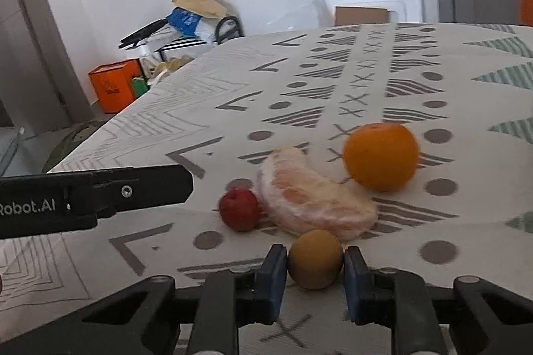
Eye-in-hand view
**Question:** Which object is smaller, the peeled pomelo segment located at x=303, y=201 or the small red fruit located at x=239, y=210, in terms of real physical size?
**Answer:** small red fruit

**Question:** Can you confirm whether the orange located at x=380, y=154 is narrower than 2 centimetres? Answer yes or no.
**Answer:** no

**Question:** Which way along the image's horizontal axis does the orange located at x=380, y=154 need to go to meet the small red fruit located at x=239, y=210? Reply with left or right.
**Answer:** left

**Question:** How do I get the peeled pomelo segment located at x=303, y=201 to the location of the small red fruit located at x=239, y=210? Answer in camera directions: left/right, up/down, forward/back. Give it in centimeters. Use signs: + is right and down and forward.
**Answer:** [-3.4, +0.6, +0.9]

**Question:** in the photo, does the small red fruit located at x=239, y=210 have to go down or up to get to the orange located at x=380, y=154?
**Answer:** up

